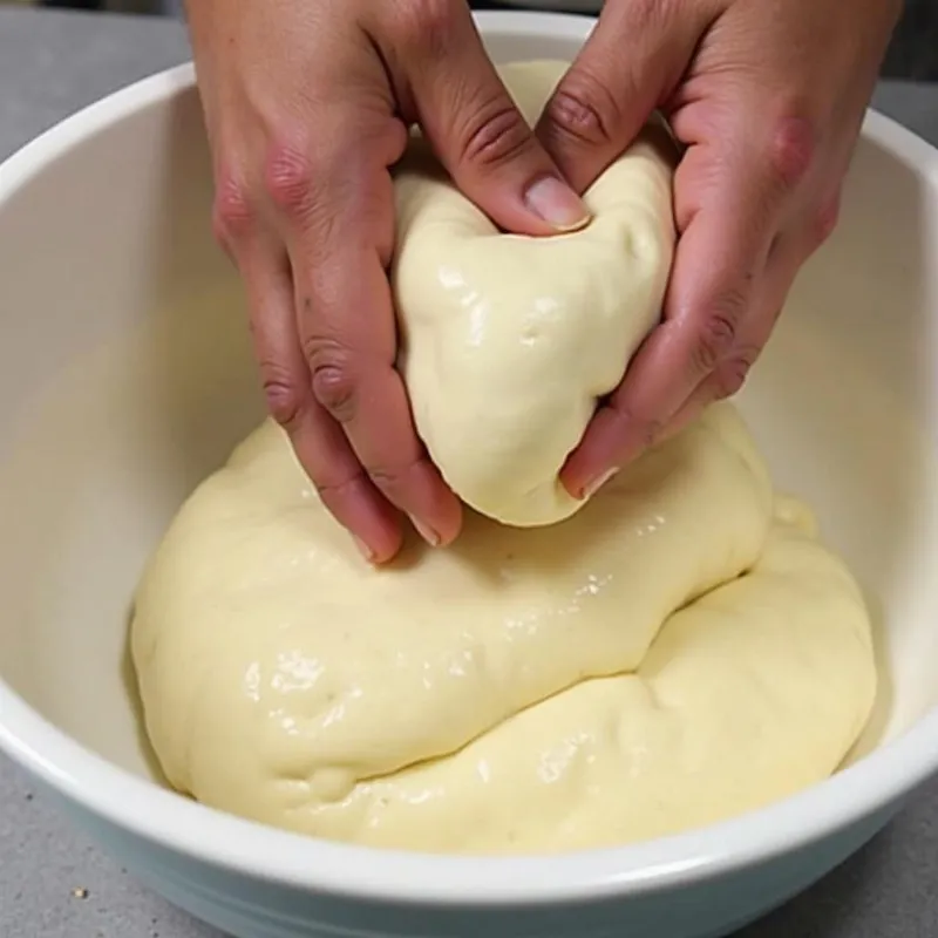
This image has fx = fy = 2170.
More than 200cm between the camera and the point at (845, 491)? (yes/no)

no

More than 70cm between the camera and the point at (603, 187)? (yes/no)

no

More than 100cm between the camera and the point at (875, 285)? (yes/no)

no

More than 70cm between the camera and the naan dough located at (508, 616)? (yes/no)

no

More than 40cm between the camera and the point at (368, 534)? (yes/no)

yes

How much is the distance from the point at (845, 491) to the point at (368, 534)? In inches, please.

7in

